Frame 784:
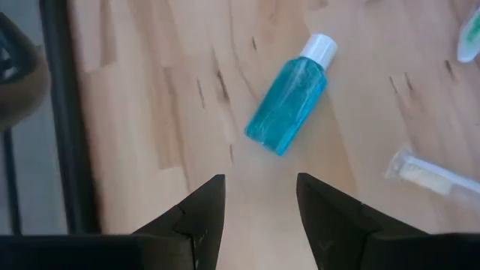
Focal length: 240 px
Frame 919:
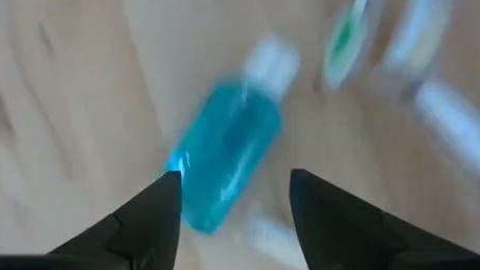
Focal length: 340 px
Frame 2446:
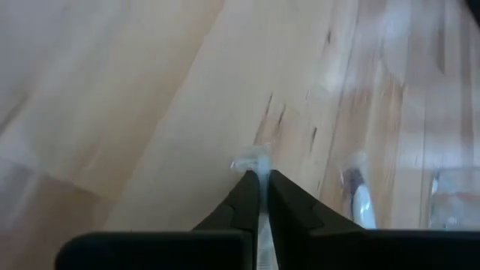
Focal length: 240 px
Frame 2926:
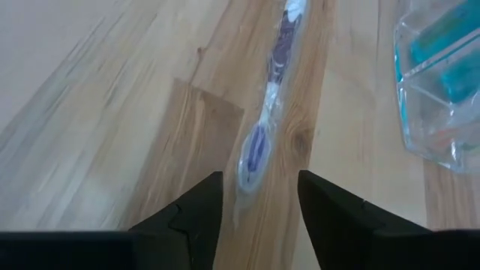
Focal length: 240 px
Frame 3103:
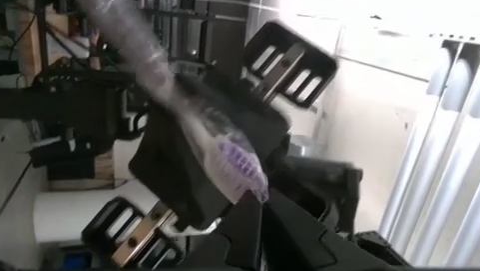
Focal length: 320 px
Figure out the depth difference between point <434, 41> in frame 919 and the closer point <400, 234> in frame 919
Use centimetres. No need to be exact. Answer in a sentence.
Point <434, 41> in frame 919 is farther from the camera than point <400, 234> in frame 919 by 10 centimeters.

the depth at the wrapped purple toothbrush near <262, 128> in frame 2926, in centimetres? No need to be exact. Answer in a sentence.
The camera is separated from the wrapped purple toothbrush near <262, 128> in frame 2926 by 13 centimeters.

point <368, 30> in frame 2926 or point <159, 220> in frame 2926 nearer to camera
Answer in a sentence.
Out of point <368, 30> in frame 2926 and point <159, 220> in frame 2926, closest to the camera is point <159, 220> in frame 2926.

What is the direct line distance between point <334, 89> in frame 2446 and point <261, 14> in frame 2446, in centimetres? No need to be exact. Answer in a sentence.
The 3D distance between point <334, 89> in frame 2446 and point <261, 14> in frame 2446 comes to 7 centimeters.

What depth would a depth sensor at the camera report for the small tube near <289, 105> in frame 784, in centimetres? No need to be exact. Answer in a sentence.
Looking through the camera, the small tube near <289, 105> in frame 784 is about 17 centimeters away.

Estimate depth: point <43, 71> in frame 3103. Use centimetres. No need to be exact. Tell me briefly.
Point <43, 71> in frame 3103 sits 163 centimeters from the camera.

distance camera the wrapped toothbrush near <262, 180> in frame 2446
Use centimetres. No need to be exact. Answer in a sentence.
The wrapped toothbrush near <262, 180> in frame 2446 lies at roughly 10 centimeters from the camera.

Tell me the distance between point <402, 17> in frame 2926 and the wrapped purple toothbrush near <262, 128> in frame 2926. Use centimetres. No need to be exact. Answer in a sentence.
The distance separating point <402, 17> in frame 2926 and the wrapped purple toothbrush near <262, 128> in frame 2926 is roughly 21 centimeters.

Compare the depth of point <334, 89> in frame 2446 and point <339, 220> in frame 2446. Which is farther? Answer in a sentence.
In terms of distance to the camera, between point <334, 89> in frame 2446 and point <339, 220> in frame 2446 the larger belongs to point <334, 89> in frame 2446.

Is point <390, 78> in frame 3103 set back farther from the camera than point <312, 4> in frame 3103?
no

